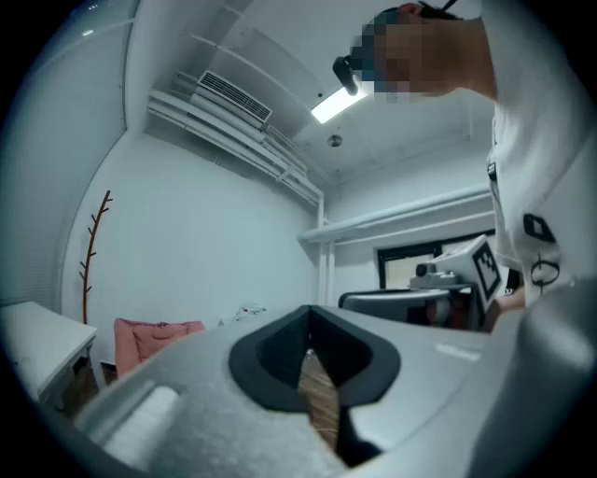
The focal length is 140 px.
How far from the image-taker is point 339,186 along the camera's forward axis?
2564 mm

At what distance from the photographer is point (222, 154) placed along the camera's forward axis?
5.306 feet

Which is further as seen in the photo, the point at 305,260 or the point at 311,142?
the point at 305,260

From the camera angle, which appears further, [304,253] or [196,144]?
[304,253]

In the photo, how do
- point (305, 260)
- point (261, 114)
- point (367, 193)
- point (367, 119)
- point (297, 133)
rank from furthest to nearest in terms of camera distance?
point (305, 260) > point (367, 193) > point (297, 133) > point (367, 119) > point (261, 114)

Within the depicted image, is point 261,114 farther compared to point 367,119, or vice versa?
point 367,119

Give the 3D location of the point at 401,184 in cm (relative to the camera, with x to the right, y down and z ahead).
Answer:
(148.3, -81.7, 178.0)

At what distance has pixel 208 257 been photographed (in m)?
1.380

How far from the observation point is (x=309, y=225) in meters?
2.743

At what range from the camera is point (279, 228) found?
219.0 centimetres

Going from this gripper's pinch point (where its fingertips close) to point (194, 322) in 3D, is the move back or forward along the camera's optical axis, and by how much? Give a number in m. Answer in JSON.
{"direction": "forward", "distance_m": 0.688}

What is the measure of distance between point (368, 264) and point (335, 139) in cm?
178.8

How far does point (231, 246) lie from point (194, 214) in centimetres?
57.1

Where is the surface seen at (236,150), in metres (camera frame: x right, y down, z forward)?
(-0.812, -1.085, 1.475)

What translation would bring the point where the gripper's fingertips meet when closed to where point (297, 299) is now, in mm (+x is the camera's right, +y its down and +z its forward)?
(-97, 946, 2110)

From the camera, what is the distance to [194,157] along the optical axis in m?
1.338

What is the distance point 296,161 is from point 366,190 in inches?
48.34

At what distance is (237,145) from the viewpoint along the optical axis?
141.0cm

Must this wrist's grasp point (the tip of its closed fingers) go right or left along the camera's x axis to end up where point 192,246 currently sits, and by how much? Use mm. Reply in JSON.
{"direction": "left", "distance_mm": 1169}

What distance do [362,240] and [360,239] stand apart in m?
0.035

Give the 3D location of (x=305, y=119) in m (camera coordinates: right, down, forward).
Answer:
(0.041, -1.632, 1.576)

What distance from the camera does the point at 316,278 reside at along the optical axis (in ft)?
8.738

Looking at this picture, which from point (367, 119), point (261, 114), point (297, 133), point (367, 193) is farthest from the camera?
point (367, 193)

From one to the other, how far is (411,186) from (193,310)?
3.149 m

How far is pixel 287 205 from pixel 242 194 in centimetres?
82.9

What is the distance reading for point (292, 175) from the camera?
1929 millimetres

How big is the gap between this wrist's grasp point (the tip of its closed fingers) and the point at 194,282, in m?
1.644
